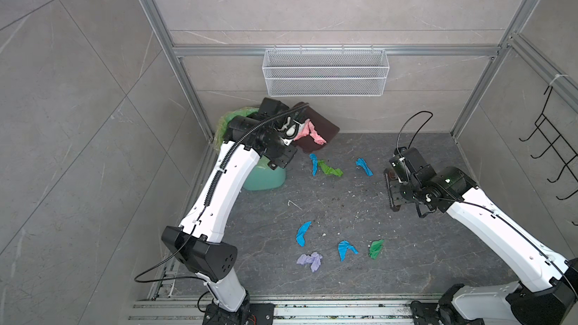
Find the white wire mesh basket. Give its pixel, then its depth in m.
(286, 73), 0.913 m
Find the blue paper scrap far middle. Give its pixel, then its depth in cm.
(361, 162), 110.7 cm
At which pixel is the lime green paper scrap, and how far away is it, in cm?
(336, 171), 106.9 cm
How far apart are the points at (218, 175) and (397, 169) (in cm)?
37.9
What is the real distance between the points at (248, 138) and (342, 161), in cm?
68.8
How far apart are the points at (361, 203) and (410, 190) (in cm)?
42.5
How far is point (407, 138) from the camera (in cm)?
123.2
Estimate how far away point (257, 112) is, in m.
0.57
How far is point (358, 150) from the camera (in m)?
1.17
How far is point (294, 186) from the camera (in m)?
1.05
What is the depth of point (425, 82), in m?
1.05
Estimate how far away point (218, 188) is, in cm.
46.0
